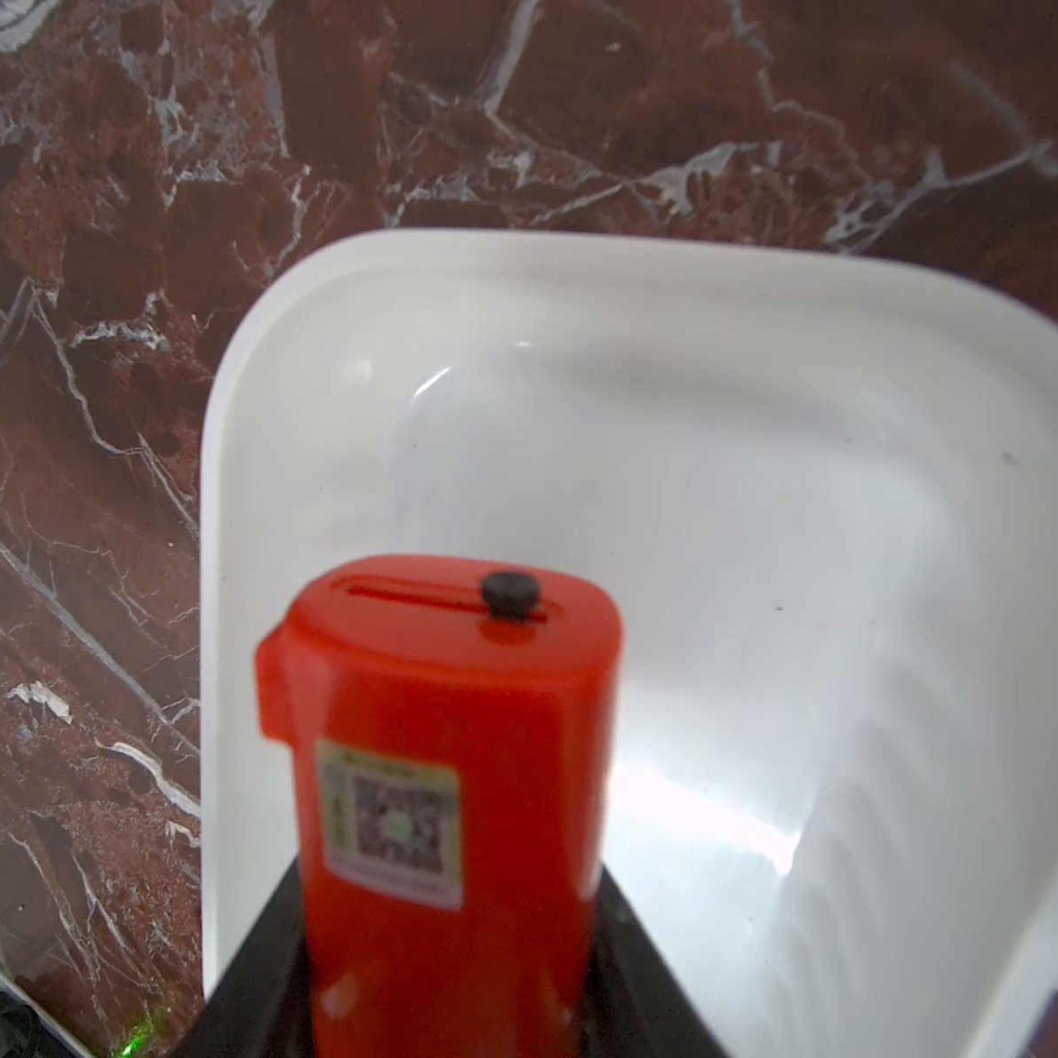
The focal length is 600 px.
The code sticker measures 0.6 inches across.
